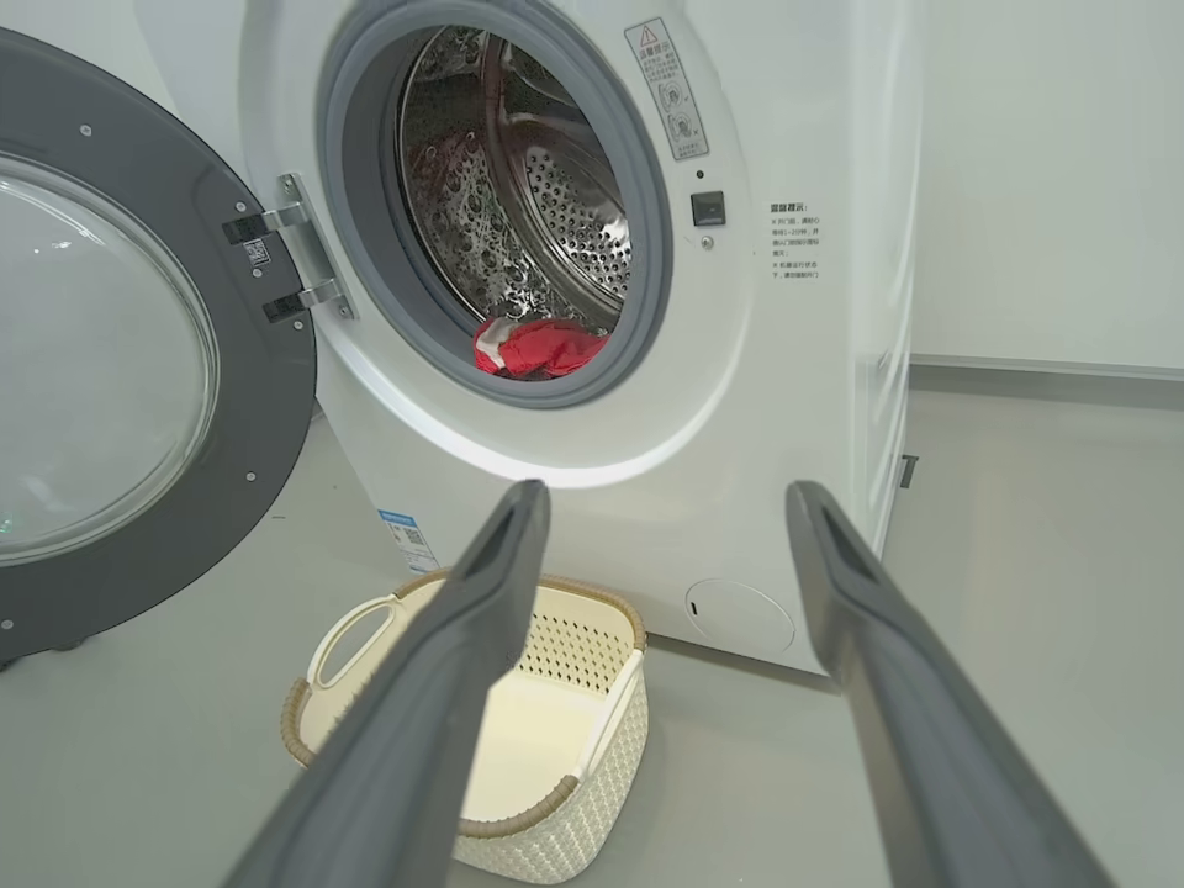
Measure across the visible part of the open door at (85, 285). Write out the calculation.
Physical size ≈ 41.7 cm
Edge pixels: (85, 61), (85, 639)
Size in the image = 639 - 61 = 578 px
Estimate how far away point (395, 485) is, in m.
0.679
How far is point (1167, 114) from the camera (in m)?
0.646
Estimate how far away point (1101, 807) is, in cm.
44.4
